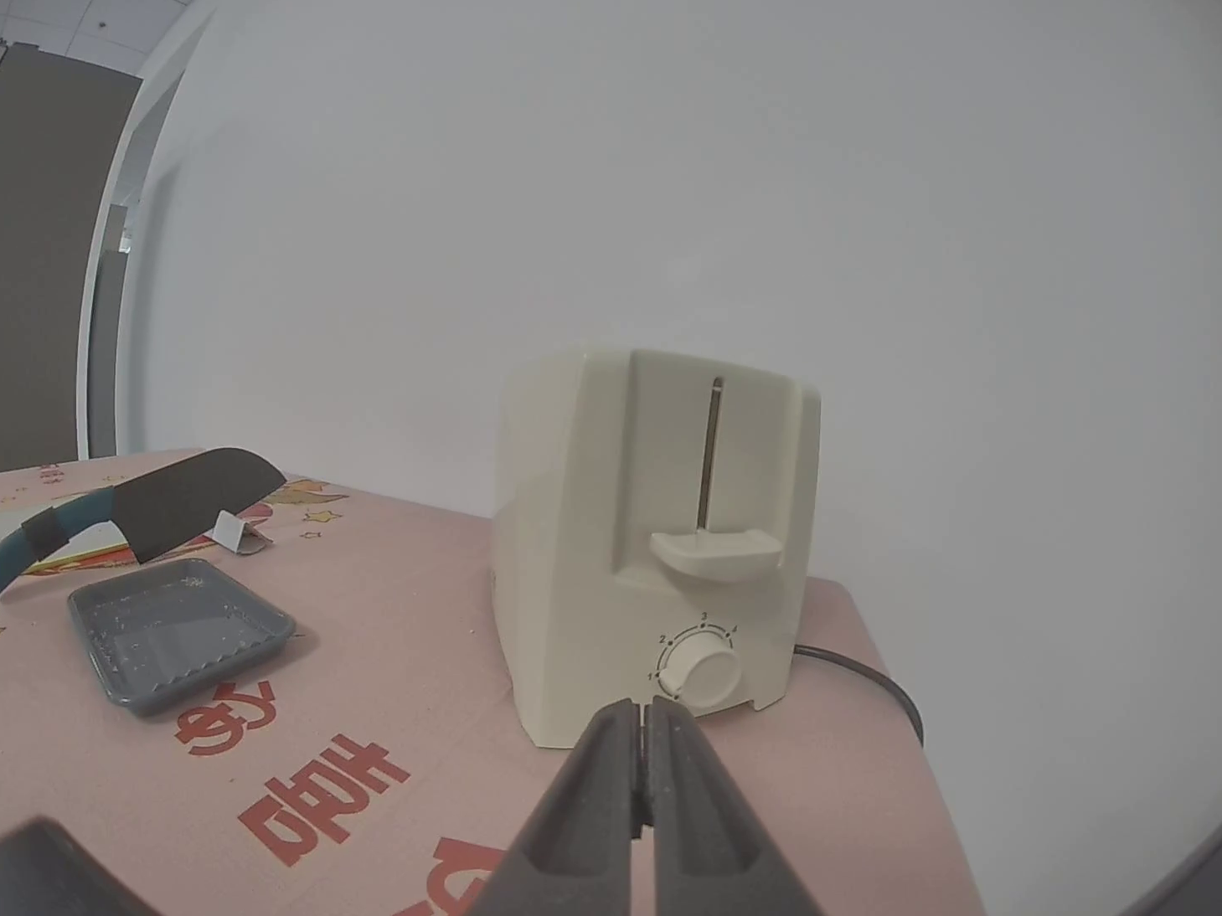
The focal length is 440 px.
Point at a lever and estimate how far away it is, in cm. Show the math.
Position in the image: (714, 554)
Edges: (653, 556), (781, 556)
Size in pixels = 781 − 653 = 128 px
Actual size ≈ 4.7 cm
Depth = focal length × actual size ÷ size in pixels = 440 × 4.7 ÷ 128 = 16.2 cm
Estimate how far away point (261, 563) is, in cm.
26.9
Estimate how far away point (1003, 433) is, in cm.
32.3
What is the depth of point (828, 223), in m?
0.347
